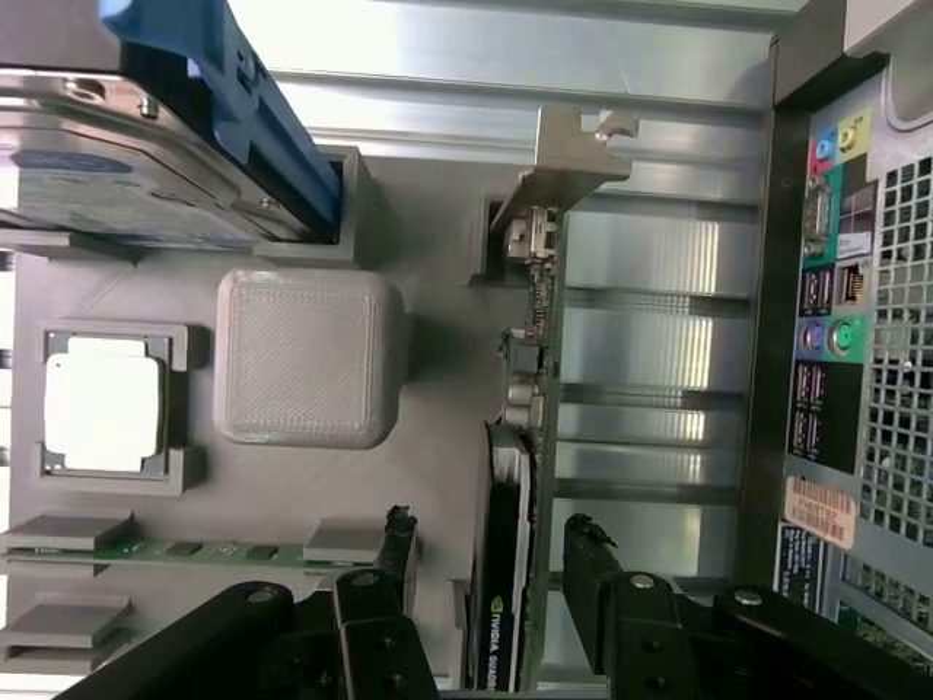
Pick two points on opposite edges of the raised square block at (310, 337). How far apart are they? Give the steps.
True span ≈ 2.8 cm
Endpoints: (306, 446), (313, 268)
Span in the image = √((313 − 306)² + (446 − 268)²) = 178 px
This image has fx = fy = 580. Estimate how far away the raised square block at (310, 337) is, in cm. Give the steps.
Depth = focal length × true span / span in the image = 580 × 2.8 / 178 = 9.1 cm
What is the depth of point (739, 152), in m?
0.237
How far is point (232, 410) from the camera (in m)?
0.090
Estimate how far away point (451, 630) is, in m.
0.235
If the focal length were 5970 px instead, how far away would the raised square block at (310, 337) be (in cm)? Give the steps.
Depth = focal length × true span / span in the image = 5970 × 2.8 / 178 = 93.9 cm
